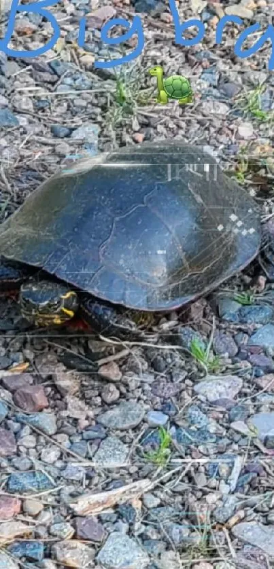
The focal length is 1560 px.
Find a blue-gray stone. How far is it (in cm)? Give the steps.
Pixel: (28, 482)
Edges: (7, 483), (52, 482)
Size in the image = √((52 - 7)² + (483 - 482)²) = 45 px
Physical size ≈ 2.6 cm
Distance from the camera = focal length · physical size / size in the image = 1560 · 2.6 / 45 = 90.1 cm
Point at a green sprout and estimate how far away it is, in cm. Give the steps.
Pixel: (162, 449)
Edges: (156, 464), (166, 430)
Size in the image = √((166 - 156)² + (464 - 430)²) = 35 px
Physical size ≈ 2.1 cm
Distance from the camera = focal length · physical size / size in the image = 1560 · 2.1 / 35 = 93.6 cm
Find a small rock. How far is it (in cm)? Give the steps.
Pixel: (219, 388)
Edges: (194, 390), (242, 384)
Size in the image = √((242 - 194)² + (390 - 384)²) = 48 px
Physical size ≈ 3.0 cm
Distance from the camera = focal length · physical size / size in the image = 1560 · 3.0 / 48 = 97.5 cm
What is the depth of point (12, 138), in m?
1.113
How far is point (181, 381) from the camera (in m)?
0.983
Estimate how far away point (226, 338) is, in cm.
102.0
